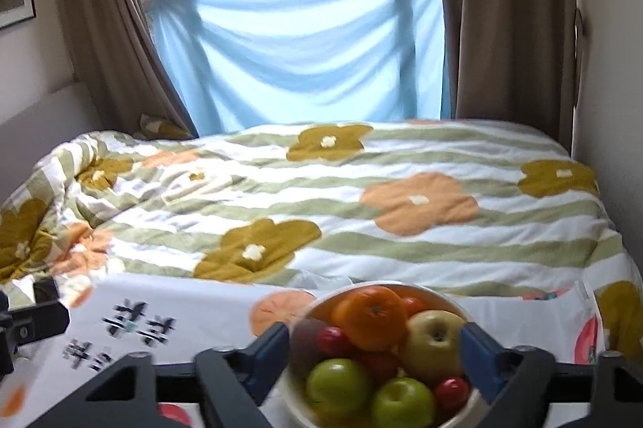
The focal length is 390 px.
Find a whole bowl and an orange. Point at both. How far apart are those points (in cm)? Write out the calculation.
Whole bowl: pixel (458, 427), depth ≈ 31.4 cm
Orange: pixel (370, 316), depth ≈ 32.9 cm
Offset in the image plane ≈ 12.9 cm
Depth offset = 32.9 − 31.4 = 1.5 cm
Total distance = √(offset in the image plane² + depth offset²) = √(12.9² + 1.5²) = 13.0 cm
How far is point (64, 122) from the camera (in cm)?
127.5
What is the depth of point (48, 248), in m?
0.868
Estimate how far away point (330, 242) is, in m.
0.851
